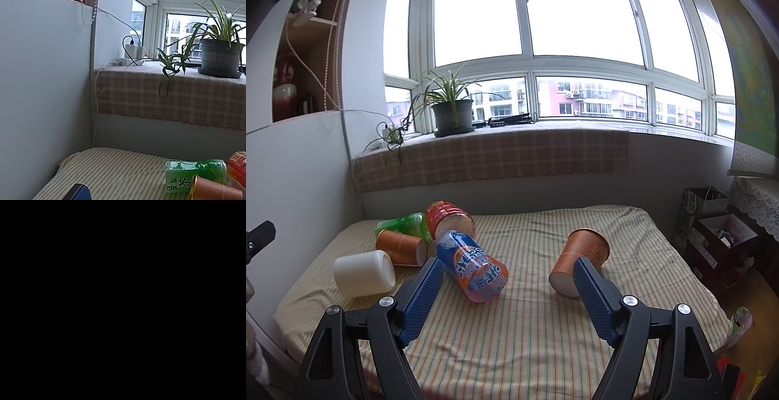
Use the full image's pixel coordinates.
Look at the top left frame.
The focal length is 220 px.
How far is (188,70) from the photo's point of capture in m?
0.709

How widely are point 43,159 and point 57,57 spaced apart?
9.68 inches

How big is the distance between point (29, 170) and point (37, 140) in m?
0.072

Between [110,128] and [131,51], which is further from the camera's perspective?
[131,51]

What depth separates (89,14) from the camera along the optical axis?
24.48 inches

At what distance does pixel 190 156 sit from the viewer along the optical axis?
1.978ft

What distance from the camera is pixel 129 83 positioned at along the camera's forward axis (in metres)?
0.638

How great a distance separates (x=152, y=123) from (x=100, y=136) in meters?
0.180

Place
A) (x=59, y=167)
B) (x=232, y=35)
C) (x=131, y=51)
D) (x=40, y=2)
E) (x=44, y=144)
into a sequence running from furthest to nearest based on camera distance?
(x=131, y=51) > (x=232, y=35) > (x=59, y=167) > (x=44, y=144) > (x=40, y=2)

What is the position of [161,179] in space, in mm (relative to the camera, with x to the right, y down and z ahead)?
(76, 166, 436)

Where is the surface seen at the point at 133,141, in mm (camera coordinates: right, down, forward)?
(31, 127, 664)

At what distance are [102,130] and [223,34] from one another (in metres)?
0.489

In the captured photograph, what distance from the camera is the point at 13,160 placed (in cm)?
40.9

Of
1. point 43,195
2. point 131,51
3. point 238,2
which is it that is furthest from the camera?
point 238,2

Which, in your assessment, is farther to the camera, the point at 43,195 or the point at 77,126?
the point at 77,126

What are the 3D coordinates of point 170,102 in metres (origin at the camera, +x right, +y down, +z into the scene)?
(0.131, 0.007, 0.602)

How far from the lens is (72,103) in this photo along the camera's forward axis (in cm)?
61.0

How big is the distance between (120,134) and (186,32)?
0.895 metres

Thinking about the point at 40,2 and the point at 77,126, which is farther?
the point at 77,126

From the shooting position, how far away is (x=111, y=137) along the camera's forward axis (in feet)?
2.266

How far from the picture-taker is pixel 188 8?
120.5 cm

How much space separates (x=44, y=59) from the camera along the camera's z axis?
0.486m

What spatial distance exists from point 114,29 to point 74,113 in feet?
1.093
